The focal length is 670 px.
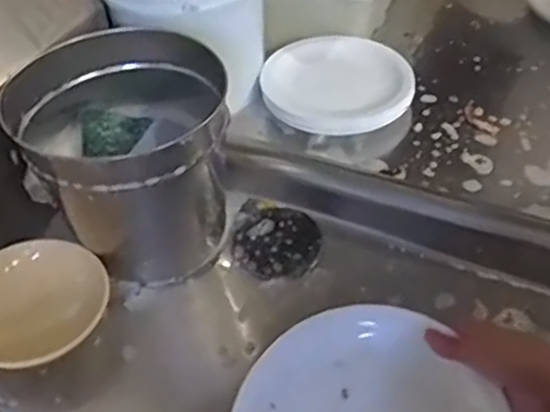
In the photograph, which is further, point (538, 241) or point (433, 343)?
point (538, 241)

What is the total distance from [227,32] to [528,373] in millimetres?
480

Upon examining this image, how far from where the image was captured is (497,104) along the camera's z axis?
0.866 m

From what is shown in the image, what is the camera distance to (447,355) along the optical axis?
1.849 feet

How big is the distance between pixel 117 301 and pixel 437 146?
1.315ft

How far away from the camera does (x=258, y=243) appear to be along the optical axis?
0.738 metres

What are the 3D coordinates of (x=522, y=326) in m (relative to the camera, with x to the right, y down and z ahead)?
(0.240, 0.117, 0.645)

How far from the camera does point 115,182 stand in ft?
1.929

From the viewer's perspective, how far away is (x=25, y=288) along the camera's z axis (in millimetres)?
652

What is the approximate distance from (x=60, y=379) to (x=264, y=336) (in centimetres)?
20.3

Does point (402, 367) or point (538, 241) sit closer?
point (402, 367)

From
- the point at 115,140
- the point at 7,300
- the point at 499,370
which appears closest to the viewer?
the point at 499,370

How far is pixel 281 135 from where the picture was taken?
2.690 feet

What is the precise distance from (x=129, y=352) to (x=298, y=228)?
22.5cm

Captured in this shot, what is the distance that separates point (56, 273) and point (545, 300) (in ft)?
1.599

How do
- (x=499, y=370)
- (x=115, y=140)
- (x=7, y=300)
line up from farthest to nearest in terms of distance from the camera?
(x=115, y=140)
(x=7, y=300)
(x=499, y=370)

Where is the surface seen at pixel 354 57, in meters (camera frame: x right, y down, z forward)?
(0.102, -0.190, 0.844)

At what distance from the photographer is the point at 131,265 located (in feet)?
2.270

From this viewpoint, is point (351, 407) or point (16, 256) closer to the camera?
point (351, 407)

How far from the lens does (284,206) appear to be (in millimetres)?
767

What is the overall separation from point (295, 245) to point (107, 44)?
11.59 inches

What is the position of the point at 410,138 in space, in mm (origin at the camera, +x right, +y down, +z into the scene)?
(162, -81, 788)

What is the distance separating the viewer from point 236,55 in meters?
0.791
